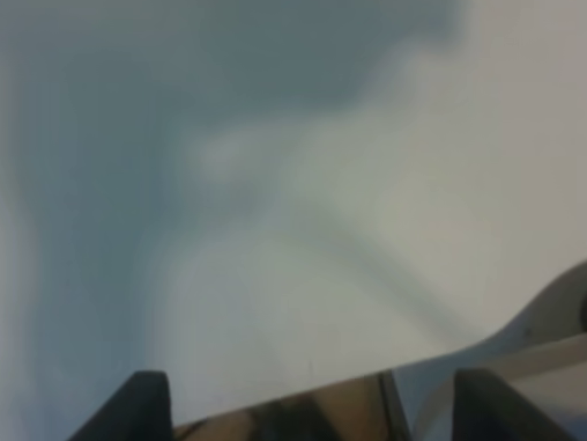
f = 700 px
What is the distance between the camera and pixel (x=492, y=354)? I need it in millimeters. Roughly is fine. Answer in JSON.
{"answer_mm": 293}
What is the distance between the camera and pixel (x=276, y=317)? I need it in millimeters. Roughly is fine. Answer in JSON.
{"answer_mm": 288}
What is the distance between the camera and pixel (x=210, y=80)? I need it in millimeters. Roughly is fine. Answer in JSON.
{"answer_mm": 259}
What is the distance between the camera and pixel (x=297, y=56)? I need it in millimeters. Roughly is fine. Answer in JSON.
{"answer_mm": 257}
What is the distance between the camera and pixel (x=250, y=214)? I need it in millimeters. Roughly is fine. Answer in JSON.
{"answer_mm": 275}
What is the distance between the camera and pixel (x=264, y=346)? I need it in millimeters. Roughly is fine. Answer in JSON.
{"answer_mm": 291}
